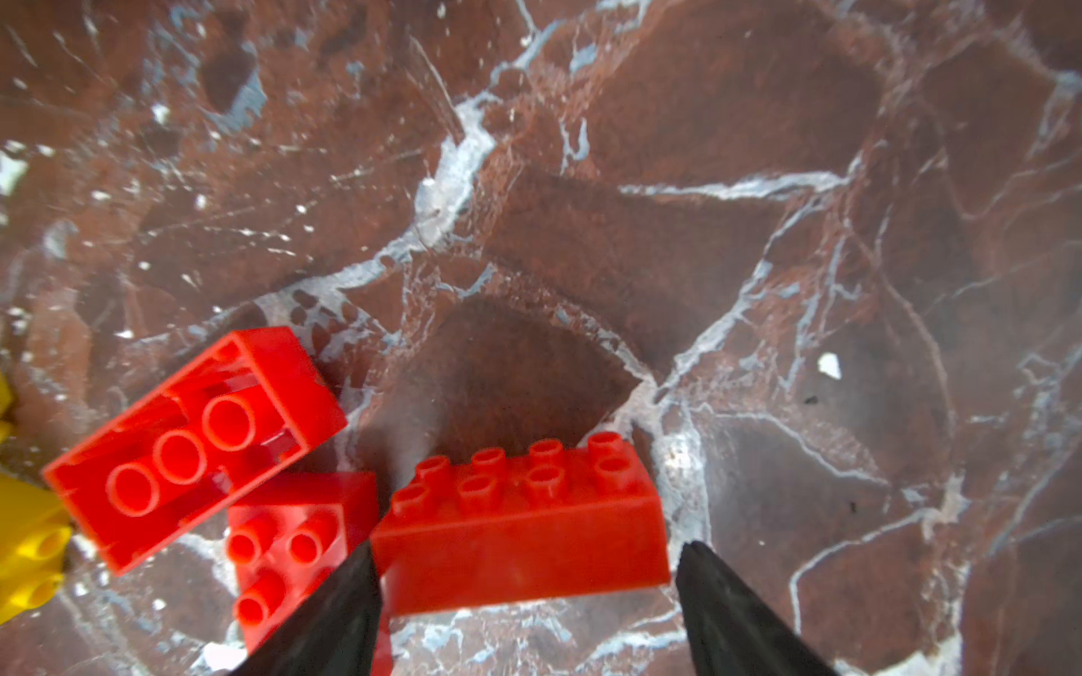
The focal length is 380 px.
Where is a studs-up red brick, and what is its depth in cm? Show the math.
Location: (546, 524)
Endpoints: (371, 543), (660, 505)
Apparent span = √((660 - 371)² + (543 - 505)²) = 291 px
Physical span ≈ 6.2 cm
Depth = focal length · physical span / apparent span = 380 · 6.2 / 291 = 8.1 cm
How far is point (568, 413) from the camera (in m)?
0.110
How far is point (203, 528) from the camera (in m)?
0.121
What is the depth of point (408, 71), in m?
0.103
